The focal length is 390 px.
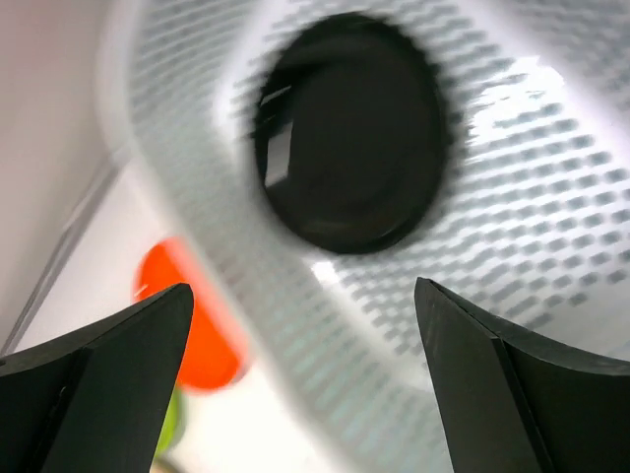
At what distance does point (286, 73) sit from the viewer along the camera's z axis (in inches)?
10.47

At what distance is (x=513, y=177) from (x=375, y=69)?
0.332 ft

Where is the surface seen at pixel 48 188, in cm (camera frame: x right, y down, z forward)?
(-30.2, -5.7, 43.3)

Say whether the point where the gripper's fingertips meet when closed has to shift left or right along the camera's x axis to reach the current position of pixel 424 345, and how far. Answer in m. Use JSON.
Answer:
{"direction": "right", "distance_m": 0.044}

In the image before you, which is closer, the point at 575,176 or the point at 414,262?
the point at 575,176

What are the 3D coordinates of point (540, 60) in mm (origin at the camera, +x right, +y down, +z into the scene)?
(114, -91, 197)

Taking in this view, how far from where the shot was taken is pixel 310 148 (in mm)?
263

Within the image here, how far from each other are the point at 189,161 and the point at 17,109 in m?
0.175

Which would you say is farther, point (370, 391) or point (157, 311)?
point (370, 391)

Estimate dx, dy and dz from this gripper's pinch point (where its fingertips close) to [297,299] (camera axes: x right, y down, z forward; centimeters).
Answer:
(-0.8, 2.3, 12.7)

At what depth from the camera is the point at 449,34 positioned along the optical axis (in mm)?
219

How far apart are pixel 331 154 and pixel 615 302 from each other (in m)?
0.179

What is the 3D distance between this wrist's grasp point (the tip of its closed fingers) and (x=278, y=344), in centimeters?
10.7

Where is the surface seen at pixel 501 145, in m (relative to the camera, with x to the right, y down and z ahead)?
(0.102, -0.052, 0.215)

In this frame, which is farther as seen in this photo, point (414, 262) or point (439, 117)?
point (414, 262)

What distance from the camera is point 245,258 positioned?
0.271 meters

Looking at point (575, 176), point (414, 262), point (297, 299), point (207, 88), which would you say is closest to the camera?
point (575, 176)

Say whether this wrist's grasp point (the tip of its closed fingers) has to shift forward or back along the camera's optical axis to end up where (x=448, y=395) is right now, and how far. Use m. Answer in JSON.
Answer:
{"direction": "back", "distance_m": 0.036}

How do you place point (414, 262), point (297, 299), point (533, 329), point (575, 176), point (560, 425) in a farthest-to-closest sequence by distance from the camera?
point (297, 299) → point (414, 262) → point (533, 329) → point (575, 176) → point (560, 425)

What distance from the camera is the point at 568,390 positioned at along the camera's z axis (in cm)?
5.9

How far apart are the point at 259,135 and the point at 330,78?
7.1 centimetres

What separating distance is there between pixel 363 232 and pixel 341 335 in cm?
7.8

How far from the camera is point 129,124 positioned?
10.64 inches

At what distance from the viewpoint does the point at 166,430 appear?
0.423 m

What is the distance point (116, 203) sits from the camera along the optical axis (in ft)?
1.397

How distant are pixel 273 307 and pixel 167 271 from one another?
0.174 metres

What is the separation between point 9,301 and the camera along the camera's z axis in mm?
575
